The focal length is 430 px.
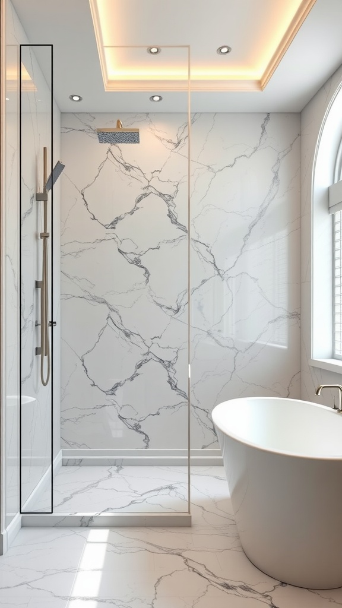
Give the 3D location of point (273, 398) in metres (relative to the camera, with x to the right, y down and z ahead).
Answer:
(0.68, 0.63, 2.84)

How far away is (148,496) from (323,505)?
1.26 m

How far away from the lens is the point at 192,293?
3.46 metres

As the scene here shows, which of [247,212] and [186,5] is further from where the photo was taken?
[247,212]

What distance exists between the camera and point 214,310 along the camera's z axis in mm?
3516

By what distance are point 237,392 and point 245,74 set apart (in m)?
2.48

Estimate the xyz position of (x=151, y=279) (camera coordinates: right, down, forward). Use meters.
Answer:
(-0.12, -0.15, 2.62)

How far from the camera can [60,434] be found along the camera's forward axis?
8.48 ft

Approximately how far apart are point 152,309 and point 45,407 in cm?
85

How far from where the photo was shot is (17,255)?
7.86 feet

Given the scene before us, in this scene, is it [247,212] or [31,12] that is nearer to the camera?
[31,12]

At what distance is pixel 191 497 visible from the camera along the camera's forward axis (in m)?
2.82

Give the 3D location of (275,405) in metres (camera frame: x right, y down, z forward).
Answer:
(0.68, 0.66, 2.81)

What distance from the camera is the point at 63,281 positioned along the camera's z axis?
102 inches

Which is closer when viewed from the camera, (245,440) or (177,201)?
(245,440)

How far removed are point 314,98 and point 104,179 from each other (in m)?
1.89

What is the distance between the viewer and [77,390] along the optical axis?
99.8 inches

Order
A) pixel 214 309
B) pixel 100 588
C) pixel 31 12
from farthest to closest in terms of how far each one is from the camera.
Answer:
pixel 214 309 → pixel 31 12 → pixel 100 588

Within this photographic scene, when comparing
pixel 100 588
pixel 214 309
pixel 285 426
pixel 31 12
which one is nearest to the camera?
pixel 100 588

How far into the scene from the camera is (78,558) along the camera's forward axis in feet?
7.07

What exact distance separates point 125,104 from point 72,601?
2.58 meters

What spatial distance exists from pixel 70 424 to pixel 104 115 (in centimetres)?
185

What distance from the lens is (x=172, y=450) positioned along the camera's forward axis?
2633 millimetres
